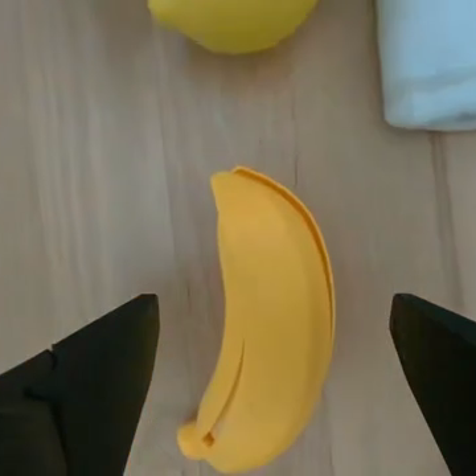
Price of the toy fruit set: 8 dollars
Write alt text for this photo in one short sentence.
A banana-shaped object lies on a pale surface between two dark gripper fingers.
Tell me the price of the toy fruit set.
8 dollars
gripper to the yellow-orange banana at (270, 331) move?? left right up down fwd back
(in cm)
0.2 left / 0.9 down / 0.8 forward
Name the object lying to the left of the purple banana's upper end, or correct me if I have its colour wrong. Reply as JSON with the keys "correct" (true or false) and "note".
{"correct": false, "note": "The banana is yellow-orange, not purple."}
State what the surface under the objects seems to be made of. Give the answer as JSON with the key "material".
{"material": "wood or a wood-look laminate"}
